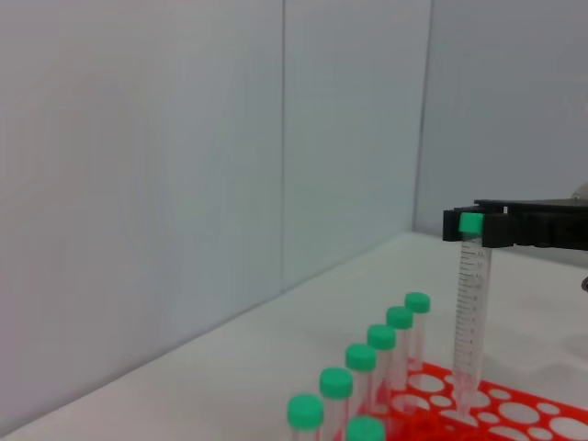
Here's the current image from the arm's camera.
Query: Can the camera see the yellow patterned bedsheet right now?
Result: No
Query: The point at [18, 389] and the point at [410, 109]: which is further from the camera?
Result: The point at [410, 109]
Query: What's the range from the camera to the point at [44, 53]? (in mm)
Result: 444 mm
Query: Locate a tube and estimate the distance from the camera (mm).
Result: [472, 322], 420 mm
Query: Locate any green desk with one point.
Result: Not visible
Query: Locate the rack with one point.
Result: [514, 413]
